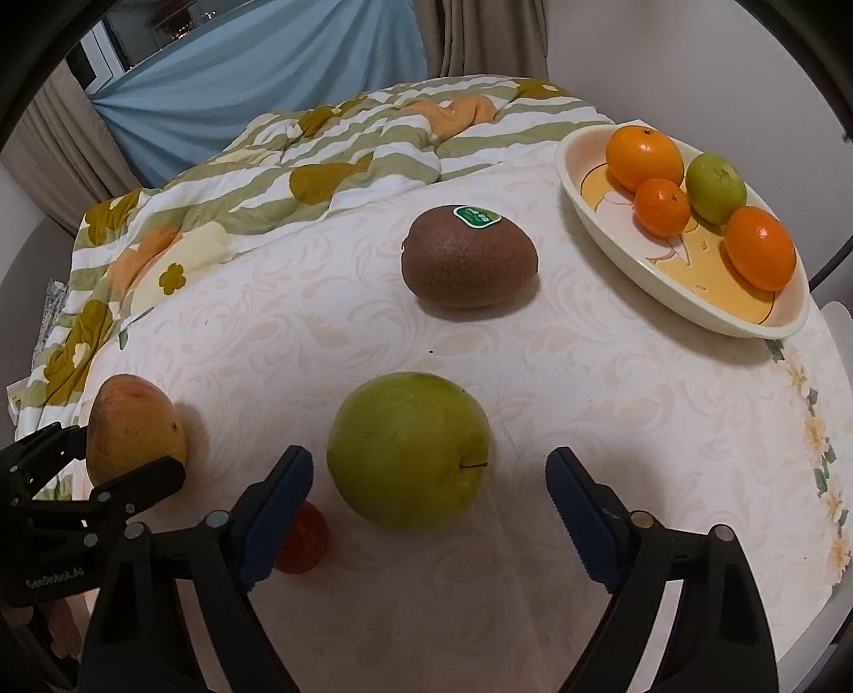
Query: which one closer to camera, the green apple at (407, 451) or the cream bowl at (586, 212)?
[a] the cream bowl
[b] the green apple
Result: b
Query: Tell me if the green apple at (407, 451) would slide into a 80 mm opening without touching the sides.
[a] Yes
[b] No
Result: a
Query: How far is the brown kiwi at (469, 259) from where the picture was taken?
[a] 211 mm
[b] 131 mm
[c] 81 mm
Result: b
Query: Based on this photo, what's the distance between the cream bowl at (586, 212) and the green apple at (407, 451)?
[a] 52 mm
[b] 84 mm
[c] 33 mm
[d] 136 mm
Result: d
